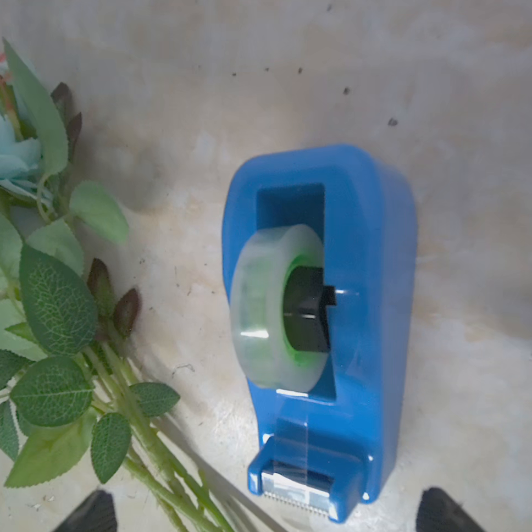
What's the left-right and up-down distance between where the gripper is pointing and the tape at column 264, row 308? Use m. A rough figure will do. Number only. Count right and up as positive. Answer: 0.00, 0.04
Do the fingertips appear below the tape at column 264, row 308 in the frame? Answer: yes
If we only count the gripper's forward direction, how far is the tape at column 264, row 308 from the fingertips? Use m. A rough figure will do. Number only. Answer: 0.02
